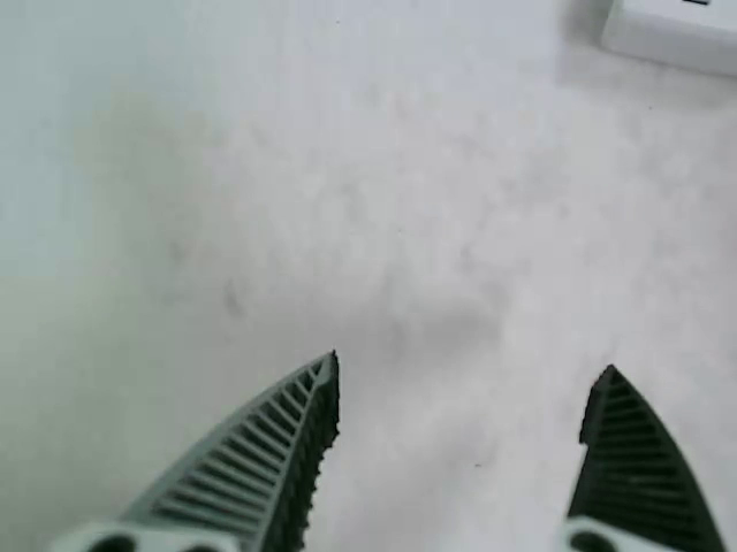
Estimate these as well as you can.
In this picture, how far from the camera is the spot at 613,273? [mm] No need to be exact. Just the number.

153

Depth reading at the spot at 270,238? [mm] No need to be exact. Just the number.

172

Looking at this photo, what's the depth of the spot at 430,32? [mm] No need to be exact. Just the number.

170

Estimate the camera's range to the spot at 557,296. [mm] No need to be exact. Just the number.

155

